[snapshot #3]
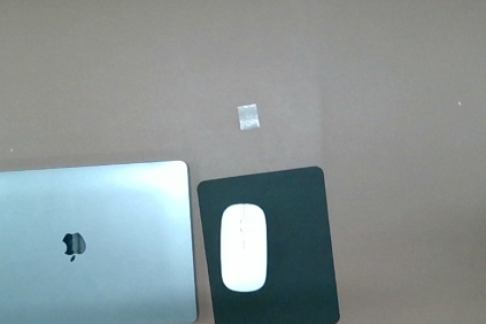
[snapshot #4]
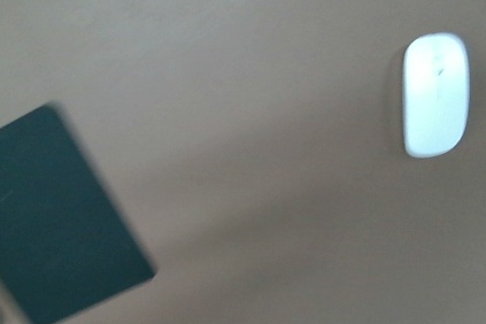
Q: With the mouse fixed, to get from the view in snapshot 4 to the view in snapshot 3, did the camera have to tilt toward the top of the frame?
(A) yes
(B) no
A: (A)
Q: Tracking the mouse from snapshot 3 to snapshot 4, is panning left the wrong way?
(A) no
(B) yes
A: (B)
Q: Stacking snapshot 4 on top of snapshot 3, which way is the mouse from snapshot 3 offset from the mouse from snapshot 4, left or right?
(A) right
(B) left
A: (B)
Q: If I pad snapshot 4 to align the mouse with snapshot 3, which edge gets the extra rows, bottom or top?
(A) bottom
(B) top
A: (B)
